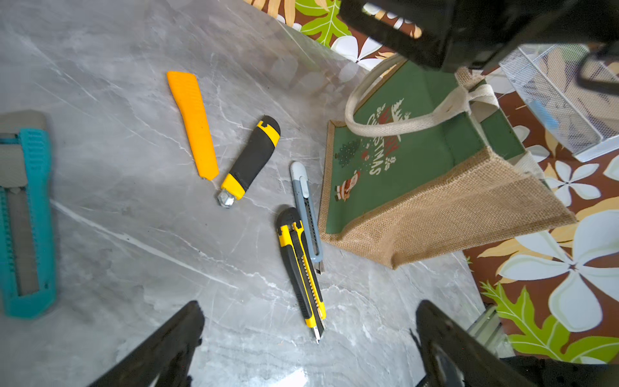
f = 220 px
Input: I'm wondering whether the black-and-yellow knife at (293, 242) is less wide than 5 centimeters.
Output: Yes
